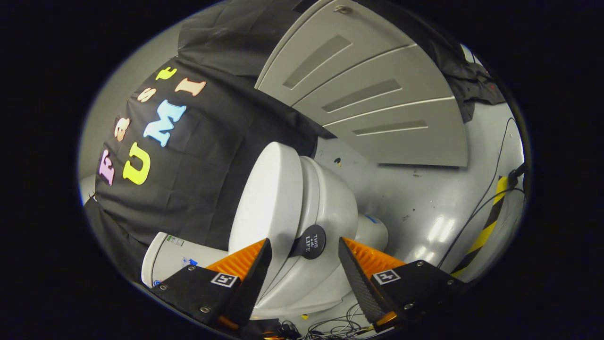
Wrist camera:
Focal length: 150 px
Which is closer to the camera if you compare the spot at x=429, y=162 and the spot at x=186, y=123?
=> the spot at x=429, y=162
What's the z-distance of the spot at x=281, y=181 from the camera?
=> 19.2 centimetres
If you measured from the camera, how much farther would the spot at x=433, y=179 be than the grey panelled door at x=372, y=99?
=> 14.6 centimetres
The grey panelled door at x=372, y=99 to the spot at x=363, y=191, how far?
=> 49.6 centimetres
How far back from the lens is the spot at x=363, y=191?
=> 66.8 centimetres
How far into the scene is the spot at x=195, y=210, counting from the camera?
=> 80.4 centimetres
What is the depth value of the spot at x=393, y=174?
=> 57.1 centimetres
